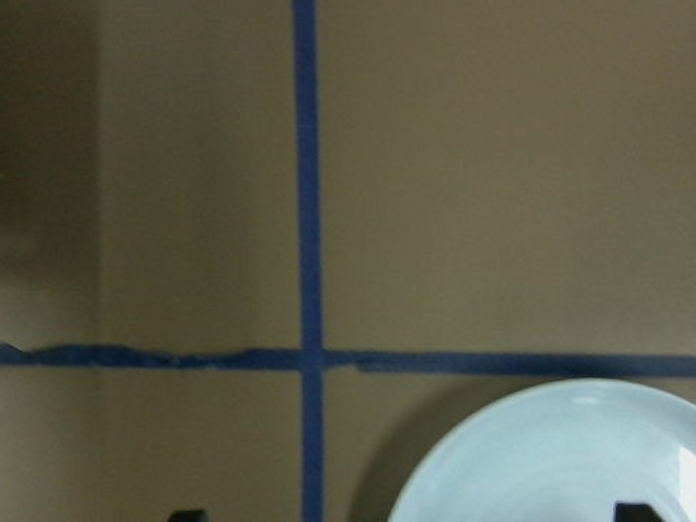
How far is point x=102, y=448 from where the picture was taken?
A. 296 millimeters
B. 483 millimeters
A. 296 millimeters
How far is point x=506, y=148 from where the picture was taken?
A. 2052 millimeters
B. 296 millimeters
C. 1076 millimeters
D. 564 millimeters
B. 296 millimeters
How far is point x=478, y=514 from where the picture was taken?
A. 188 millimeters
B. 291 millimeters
B. 291 millimeters
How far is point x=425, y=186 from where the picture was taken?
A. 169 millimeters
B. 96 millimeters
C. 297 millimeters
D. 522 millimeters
C. 297 millimeters
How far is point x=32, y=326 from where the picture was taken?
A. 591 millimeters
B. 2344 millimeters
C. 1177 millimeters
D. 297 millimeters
D. 297 millimeters
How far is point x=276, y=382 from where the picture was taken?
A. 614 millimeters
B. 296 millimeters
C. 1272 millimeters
B. 296 millimeters
